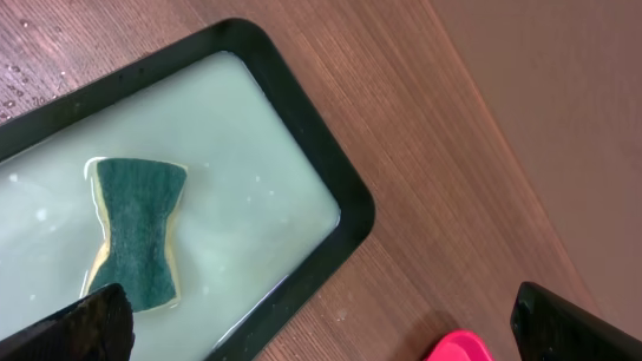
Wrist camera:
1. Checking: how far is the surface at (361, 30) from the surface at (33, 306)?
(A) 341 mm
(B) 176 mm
A
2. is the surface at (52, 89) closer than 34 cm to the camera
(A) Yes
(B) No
A
